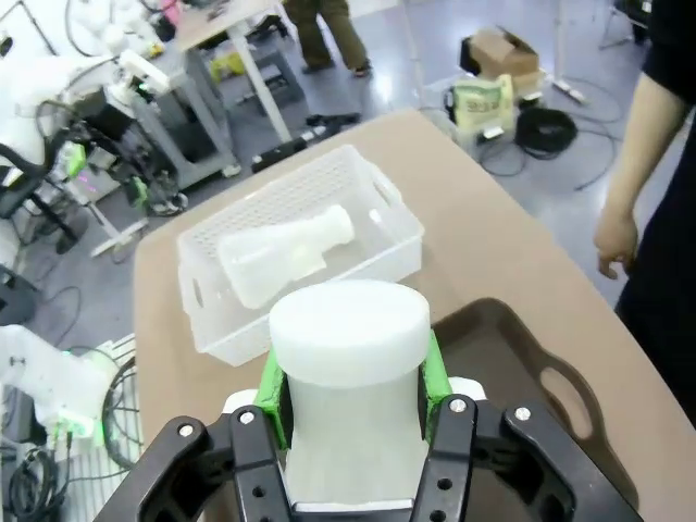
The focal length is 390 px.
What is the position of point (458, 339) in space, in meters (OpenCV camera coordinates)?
(0.116, 0.074, 0.407)

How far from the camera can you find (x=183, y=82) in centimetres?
169.1

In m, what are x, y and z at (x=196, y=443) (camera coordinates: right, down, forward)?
(-0.042, 0.047, 0.095)

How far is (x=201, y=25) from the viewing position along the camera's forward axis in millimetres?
1682

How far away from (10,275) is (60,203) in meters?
1.06

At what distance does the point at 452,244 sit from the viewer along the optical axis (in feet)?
1.61

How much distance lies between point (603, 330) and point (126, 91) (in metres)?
0.63

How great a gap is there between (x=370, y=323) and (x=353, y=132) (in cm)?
62.8

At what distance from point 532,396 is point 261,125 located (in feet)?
8.57

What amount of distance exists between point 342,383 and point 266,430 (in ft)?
0.09

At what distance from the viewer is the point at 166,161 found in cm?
221.9

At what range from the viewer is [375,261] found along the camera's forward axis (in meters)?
0.42

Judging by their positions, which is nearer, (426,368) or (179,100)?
(426,368)

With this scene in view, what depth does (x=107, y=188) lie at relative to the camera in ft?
8.58

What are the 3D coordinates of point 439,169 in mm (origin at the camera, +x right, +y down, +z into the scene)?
(136, -154, 574)

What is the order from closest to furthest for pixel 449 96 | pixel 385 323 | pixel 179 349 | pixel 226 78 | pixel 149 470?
pixel 149 470 → pixel 385 323 → pixel 179 349 → pixel 449 96 → pixel 226 78

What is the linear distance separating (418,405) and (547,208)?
5.371 ft

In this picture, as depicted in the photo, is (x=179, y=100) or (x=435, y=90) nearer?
(x=435, y=90)

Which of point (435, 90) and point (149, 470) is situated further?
point (435, 90)

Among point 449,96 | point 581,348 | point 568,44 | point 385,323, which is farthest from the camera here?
point 568,44

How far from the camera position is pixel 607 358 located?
1.144 ft

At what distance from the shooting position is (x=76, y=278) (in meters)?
2.20

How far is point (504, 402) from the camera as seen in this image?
0.36 metres
